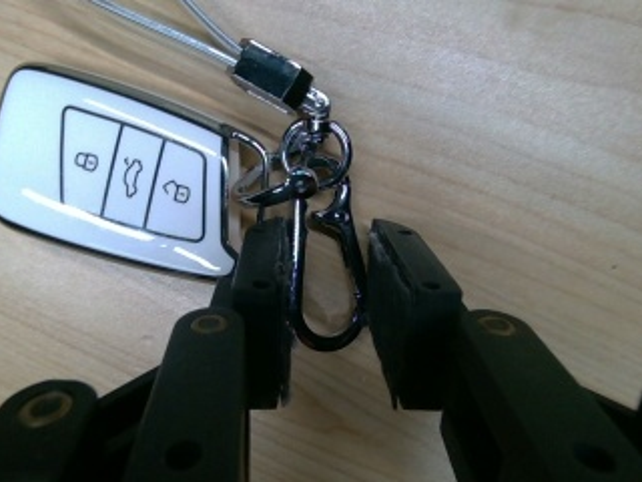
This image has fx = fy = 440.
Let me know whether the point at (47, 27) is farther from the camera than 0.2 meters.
No.

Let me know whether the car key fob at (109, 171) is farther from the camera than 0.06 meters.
Yes.

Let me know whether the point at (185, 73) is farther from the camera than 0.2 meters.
No.

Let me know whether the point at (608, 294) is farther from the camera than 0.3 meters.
No.

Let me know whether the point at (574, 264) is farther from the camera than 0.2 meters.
No.

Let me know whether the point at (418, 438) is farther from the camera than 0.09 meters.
Yes.

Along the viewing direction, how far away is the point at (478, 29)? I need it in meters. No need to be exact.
About 0.11 meters.

